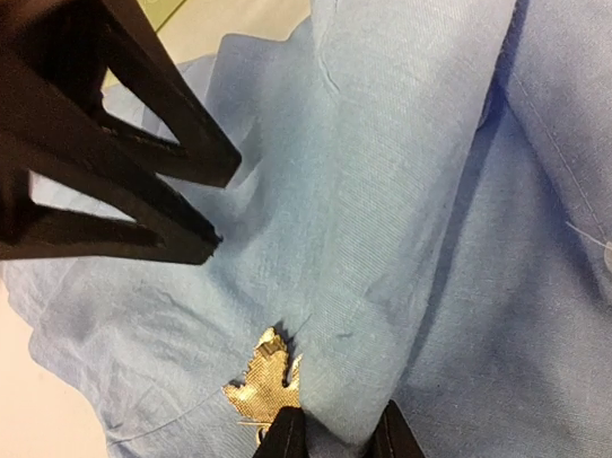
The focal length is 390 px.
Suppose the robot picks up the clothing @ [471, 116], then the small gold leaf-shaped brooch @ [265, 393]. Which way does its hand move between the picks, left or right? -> left
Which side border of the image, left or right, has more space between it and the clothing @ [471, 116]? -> left
